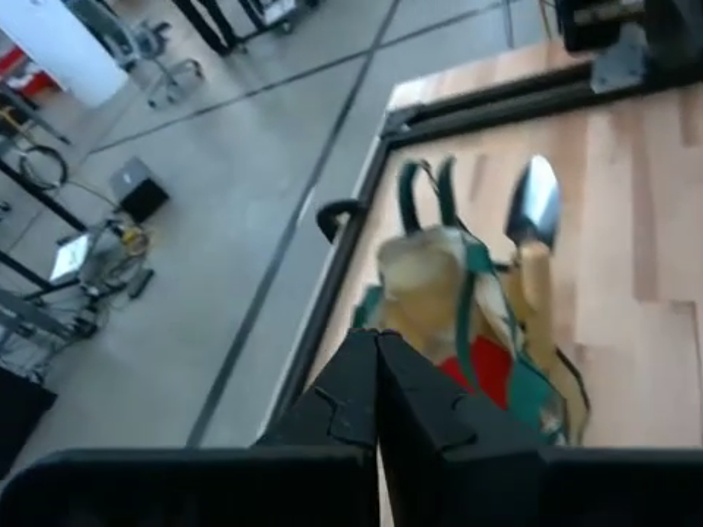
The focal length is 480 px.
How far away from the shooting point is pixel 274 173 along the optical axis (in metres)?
2.682

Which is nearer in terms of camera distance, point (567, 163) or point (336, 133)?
point (567, 163)

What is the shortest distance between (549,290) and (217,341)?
6.114 feet

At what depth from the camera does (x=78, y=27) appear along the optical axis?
4.233 m

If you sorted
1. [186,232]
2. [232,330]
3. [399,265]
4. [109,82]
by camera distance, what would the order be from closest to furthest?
[399,265] < [232,330] < [186,232] < [109,82]

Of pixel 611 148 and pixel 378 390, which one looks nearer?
pixel 378 390

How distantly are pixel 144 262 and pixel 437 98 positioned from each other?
245.1 centimetres

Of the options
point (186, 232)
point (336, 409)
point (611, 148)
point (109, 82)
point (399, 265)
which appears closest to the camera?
point (336, 409)

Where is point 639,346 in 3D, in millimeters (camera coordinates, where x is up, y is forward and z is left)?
(-70, 408, -242)

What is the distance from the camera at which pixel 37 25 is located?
13.432 ft

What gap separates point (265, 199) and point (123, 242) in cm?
107.5

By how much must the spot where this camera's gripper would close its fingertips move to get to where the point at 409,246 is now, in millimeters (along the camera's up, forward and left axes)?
(34, 278, -41)

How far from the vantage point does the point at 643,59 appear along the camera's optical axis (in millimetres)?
550

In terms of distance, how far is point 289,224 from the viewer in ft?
7.513

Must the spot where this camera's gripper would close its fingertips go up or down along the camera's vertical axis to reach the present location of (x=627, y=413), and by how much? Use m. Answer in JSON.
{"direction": "down", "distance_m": 0.100}

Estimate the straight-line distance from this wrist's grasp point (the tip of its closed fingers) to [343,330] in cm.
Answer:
44.0

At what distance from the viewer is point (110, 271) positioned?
2.873 meters

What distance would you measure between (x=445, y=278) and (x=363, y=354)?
1.041 ft

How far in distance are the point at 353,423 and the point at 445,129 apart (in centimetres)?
64.6

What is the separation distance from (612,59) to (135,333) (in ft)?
7.705

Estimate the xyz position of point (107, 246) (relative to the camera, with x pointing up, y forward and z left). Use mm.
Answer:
(112, 3078, 1627)

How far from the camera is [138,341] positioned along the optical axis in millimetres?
2294

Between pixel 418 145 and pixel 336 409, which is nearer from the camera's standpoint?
pixel 336 409

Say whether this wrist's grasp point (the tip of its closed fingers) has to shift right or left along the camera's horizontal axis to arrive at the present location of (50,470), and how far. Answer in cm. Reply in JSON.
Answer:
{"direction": "left", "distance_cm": 2.7}

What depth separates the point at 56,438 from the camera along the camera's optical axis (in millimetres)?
2111

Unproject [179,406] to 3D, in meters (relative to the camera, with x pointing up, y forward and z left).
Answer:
(-0.579, 1.881, 0.699)

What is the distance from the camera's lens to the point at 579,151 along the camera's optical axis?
0.562 m
